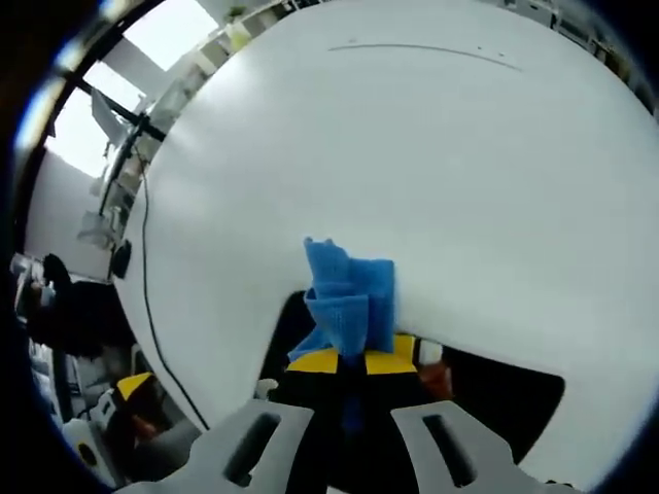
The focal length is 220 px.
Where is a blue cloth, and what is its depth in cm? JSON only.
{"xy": [348, 298], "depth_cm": 9.6}
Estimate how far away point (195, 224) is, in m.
0.22
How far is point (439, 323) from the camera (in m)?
0.12
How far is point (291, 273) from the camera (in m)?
0.16
